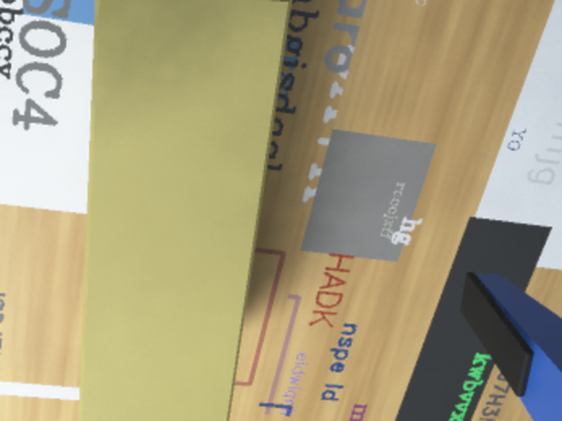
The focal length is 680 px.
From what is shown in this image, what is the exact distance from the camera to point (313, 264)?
25.5cm

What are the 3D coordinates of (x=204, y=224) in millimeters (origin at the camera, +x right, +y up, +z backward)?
(-21, -4, -187)

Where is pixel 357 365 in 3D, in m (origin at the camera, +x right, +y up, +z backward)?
(0.030, -0.061, -0.281)

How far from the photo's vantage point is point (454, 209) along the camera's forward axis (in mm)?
255

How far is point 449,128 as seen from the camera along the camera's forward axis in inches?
9.42

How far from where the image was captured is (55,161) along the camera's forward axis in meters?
0.218

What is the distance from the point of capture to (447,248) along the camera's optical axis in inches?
10.33

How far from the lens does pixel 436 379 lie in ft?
0.957

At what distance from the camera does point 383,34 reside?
21.9cm

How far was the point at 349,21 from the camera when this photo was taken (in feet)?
0.705

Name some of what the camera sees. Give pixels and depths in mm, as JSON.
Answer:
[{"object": "block", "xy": [174, 187], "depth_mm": 180}]
